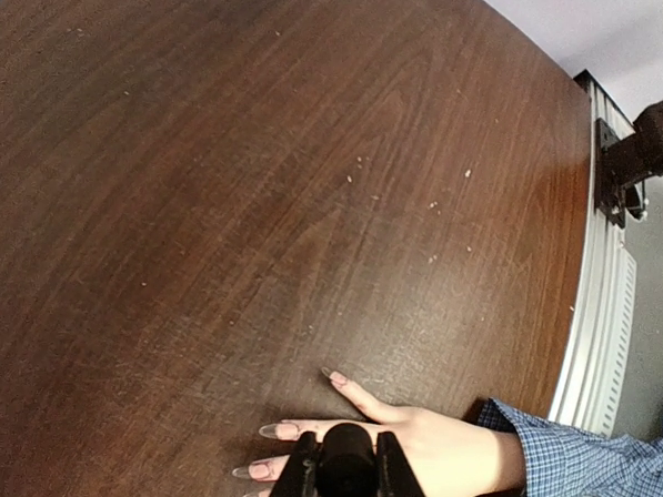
what depth is the point at [162, 438] at
A rough figure will do.
Answer:
19 centimetres
what depth is the point at [556, 166] at
A rough figure will do.
Answer:
40 centimetres
what depth is the point at [494, 180] at
A rough figure will do.
Answer:
35 centimetres
what depth is the point at [485, 347] at
A rough figure will do.
Answer:
29 centimetres
what depth is the point at [392, 101] at
A rough figure will do.
Answer:
33 centimetres
what depth is the point at [402, 217] at
A rough figure will do.
Answer:
29 centimetres
How far away does the point at [279, 313] sit from the point where this was shot? A rough figure will do.
Answer:
24 centimetres
